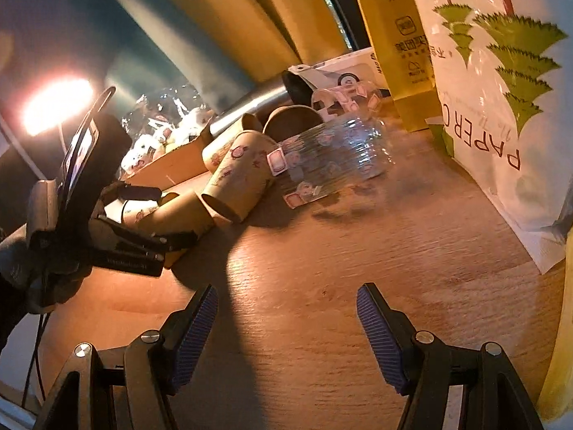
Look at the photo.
<question>Would it be wrong to say the cardboard box located at [180, 164] is in the left half of the picture?</question>
<answer>No.</answer>
<question>If the cardboard box located at [180, 164] gets towed away from the middle of the image, which side goes first, right or left?</question>
<answer>Left.</answer>
